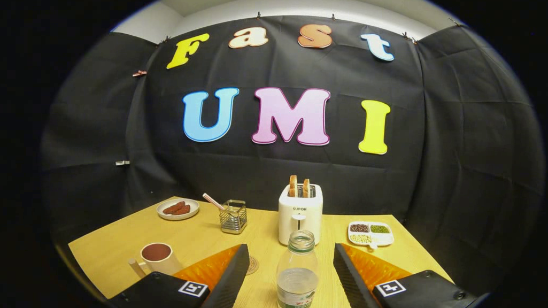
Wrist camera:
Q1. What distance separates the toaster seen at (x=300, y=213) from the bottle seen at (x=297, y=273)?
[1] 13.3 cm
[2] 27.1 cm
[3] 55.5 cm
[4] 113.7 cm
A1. 2

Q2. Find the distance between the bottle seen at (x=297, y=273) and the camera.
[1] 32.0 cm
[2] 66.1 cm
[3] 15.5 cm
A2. 3

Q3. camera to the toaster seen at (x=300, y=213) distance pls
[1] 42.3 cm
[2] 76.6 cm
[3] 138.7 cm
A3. 1

